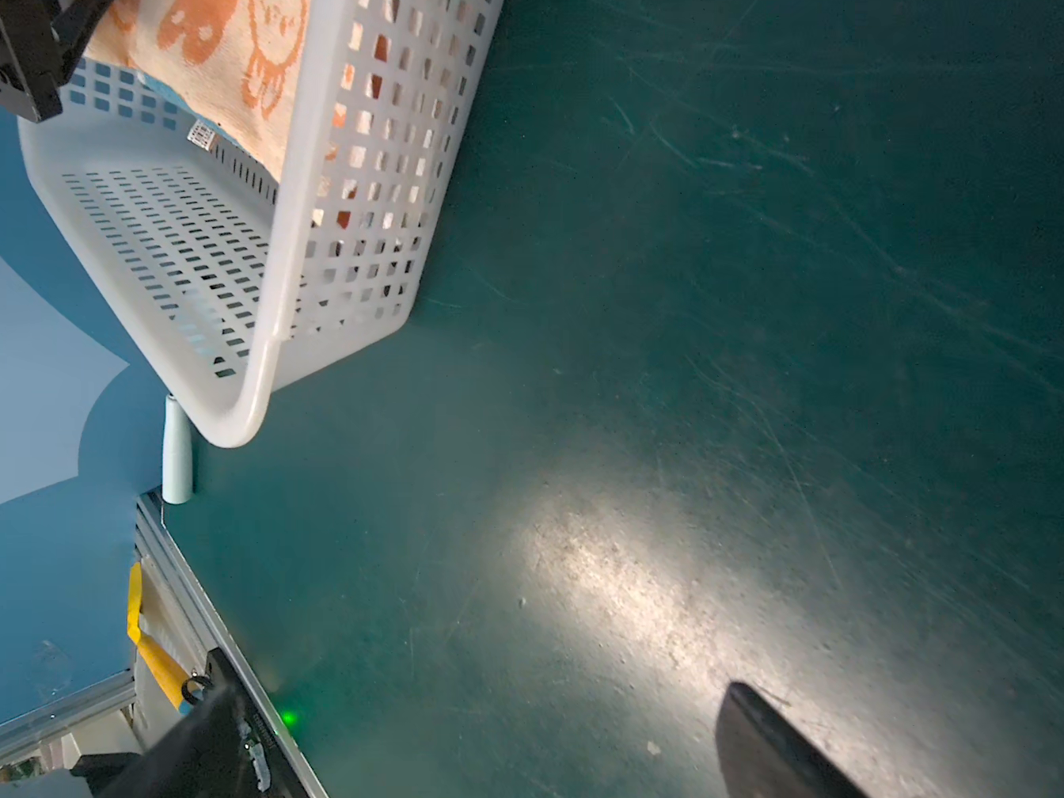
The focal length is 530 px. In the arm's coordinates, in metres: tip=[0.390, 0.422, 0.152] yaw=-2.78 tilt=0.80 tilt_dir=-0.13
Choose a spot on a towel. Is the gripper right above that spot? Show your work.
Towel: at (211, 32)
Where the gripper would land: (706, 531)
Gap right in the picture ≈ -0.210 m
Gap up in the picture ≈ 0.198 m
Picture right, in the arm's axes = (cos(yaw), sin(yaw)) = (cos(-2.78), sin(-2.78)) = (-0.935, -0.354)
Picture up, in the arm's axes = (-sin(yaw), cos(yaw)) = (0.354, -0.935)
Move = gap right × picture right + gap up × picture up = -0.210 × (-0.935, -0.354) + 0.198 × (0.354, -0.935) = (0.266, -0.111) m
Goal = tip + move = (0.390, 0.422) + (0.266, -0.111) = (0.656, 0.311) m
Length of the move = √(0.266² + (-0.111)²) = 0.288 m
Lined up (within 0.02 m)? 0.288 ≥ 0.02, so no
